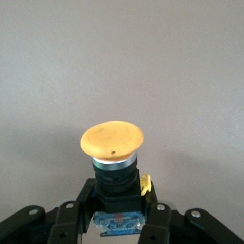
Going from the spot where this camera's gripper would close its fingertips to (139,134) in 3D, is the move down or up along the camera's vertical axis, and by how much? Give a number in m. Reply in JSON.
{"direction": "up", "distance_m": 0.056}

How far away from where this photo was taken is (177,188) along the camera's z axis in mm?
233

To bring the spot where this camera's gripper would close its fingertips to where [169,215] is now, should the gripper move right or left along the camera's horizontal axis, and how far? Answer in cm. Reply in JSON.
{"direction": "right", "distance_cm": 2.8}

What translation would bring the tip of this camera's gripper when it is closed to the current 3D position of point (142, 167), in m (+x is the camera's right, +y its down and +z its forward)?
(0.027, -0.009, 0.078)

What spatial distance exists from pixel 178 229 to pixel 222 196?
0.497 ft

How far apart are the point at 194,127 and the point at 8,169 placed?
0.251m

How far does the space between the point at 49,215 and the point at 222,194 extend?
19.6cm

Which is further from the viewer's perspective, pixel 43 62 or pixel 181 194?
pixel 43 62

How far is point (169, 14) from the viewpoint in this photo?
0.813 ft

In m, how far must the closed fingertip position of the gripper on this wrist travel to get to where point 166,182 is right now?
0.091

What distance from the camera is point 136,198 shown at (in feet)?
0.397

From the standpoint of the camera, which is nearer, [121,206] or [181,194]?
[121,206]

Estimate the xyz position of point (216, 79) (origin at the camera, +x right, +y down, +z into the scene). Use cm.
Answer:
(11.5, -5.2, 23.3)

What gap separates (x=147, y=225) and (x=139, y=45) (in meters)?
0.217

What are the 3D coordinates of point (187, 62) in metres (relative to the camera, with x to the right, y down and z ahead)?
(0.081, -0.074, 0.240)

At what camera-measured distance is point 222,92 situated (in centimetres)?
23.1

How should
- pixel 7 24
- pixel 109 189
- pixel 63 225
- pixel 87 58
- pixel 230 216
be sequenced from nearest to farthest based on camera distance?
1. pixel 63 225
2. pixel 109 189
3. pixel 230 216
4. pixel 87 58
5. pixel 7 24

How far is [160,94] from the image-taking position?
244mm

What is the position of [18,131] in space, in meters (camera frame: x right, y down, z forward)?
(-0.140, 0.014, 0.274)

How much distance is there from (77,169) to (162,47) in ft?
0.626

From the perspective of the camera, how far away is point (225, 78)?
231mm

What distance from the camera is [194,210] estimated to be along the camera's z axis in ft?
0.358

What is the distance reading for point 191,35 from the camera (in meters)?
0.242

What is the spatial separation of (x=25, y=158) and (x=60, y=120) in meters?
0.071

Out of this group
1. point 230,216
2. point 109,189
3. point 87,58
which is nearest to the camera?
point 109,189

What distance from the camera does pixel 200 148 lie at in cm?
23.1

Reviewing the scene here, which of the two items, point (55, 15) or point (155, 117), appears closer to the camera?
point (155, 117)
